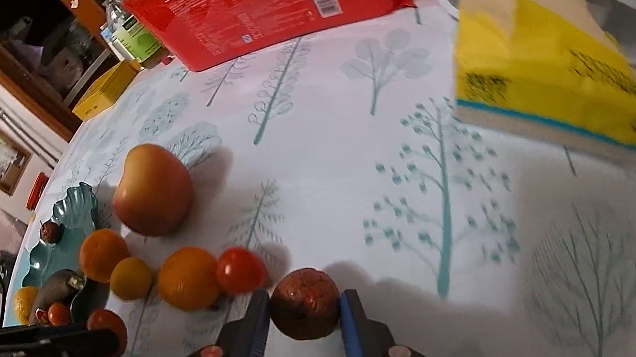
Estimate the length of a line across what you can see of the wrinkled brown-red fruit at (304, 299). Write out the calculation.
Real span ≈ 3.2 cm
Edges: (304, 268), (304, 340)
Apparent span = 340 - 268 = 72 px
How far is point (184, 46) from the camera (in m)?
0.288
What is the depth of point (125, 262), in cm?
18.2
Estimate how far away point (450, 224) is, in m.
0.137
